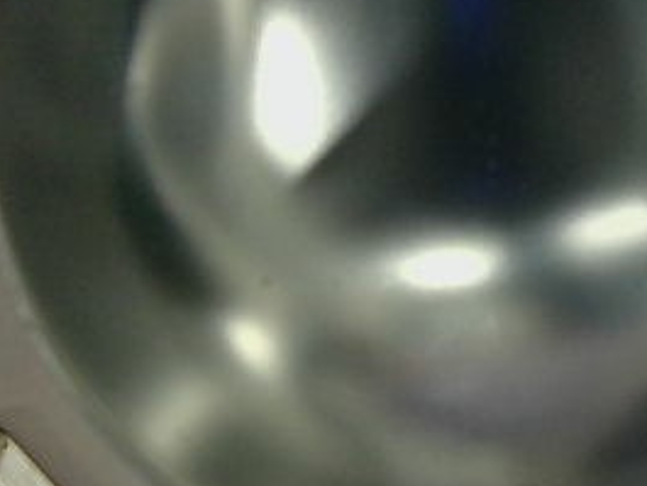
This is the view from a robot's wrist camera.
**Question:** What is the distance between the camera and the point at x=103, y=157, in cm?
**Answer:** 12.4 cm

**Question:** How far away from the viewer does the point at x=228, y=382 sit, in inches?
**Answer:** 4.9 in

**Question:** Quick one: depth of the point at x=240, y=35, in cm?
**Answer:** 12.4 cm

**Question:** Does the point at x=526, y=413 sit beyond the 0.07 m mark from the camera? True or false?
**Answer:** true

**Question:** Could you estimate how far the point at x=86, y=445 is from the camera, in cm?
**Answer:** 34.2 cm

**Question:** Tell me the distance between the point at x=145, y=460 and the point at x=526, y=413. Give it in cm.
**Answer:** 4.1 cm

